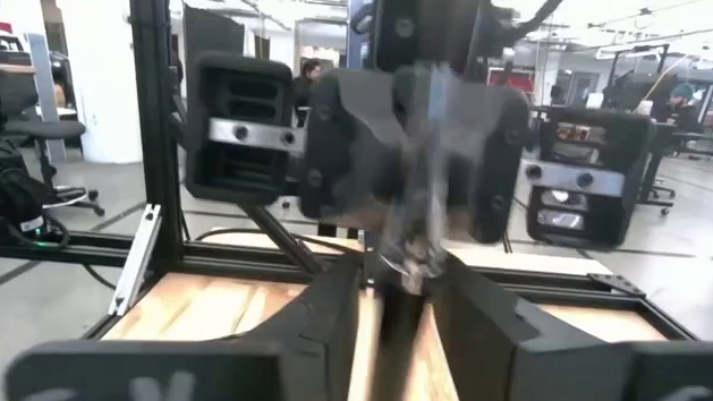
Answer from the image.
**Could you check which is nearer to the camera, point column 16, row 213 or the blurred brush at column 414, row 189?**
Closer: the blurred brush at column 414, row 189

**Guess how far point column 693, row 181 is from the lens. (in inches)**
Roughly 170.7 in.

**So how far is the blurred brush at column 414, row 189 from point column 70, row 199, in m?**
Somewhere around 3.482 m.

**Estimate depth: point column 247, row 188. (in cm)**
It's about 16.0 cm away.

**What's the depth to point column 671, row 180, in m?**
That's 4.373 m.

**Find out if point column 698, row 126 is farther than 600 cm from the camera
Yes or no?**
no

